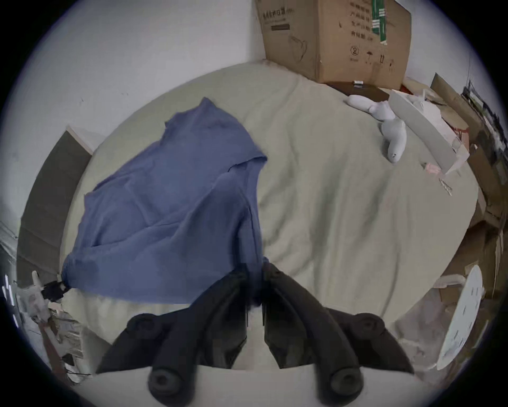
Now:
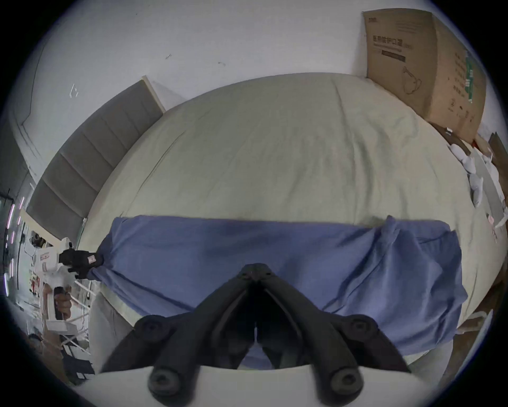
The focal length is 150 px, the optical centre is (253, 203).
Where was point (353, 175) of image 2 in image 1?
[174, 194]
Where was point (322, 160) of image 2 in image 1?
[157, 188]
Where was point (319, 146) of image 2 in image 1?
[159, 173]
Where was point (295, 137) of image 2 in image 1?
[148, 170]
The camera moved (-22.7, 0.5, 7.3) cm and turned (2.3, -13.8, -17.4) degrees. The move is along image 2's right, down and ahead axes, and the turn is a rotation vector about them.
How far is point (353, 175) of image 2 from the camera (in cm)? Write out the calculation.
Same point in image 1: (174, 194)
Lens distortion: too large to triangulate
Estimated depth ≈ 20.1 cm
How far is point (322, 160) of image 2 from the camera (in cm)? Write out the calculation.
Same point in image 1: (157, 188)
Lens distortion: too large to triangulate
Estimated depth ≈ 23.1 cm
